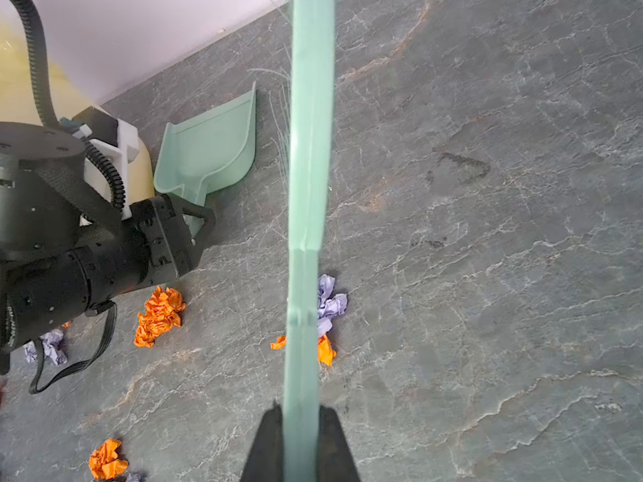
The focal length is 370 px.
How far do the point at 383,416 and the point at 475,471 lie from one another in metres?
0.07

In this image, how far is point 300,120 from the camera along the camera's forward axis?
0.287 feet

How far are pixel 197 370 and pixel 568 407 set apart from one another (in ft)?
1.00

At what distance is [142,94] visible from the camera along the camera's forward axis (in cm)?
55.9

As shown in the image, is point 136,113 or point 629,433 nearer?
point 629,433

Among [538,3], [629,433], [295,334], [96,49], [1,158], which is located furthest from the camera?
[96,49]

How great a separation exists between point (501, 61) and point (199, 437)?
0.42m

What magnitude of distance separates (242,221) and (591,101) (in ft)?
1.05

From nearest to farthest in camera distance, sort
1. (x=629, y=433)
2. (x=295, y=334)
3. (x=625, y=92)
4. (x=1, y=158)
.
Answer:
(x=295, y=334), (x=1, y=158), (x=629, y=433), (x=625, y=92)

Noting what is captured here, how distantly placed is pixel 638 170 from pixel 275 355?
0.999ft

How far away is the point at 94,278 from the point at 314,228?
232 millimetres

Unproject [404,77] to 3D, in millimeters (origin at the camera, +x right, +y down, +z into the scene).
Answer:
(82, -153, 367)

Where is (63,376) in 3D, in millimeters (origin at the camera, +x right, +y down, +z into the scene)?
(-320, 157, 445)

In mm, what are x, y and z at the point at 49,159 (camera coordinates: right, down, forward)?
(-145, -41, 185)

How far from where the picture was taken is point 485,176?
1.014 ft

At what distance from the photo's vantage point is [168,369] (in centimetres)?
38.3

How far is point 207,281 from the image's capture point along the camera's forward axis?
39.6cm

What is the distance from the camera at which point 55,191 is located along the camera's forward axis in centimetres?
19.5

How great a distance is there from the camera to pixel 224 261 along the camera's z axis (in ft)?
1.29

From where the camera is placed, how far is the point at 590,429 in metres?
0.24

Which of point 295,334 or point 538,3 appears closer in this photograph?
point 295,334

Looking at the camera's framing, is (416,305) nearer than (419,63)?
Yes

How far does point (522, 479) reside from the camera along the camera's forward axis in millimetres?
248
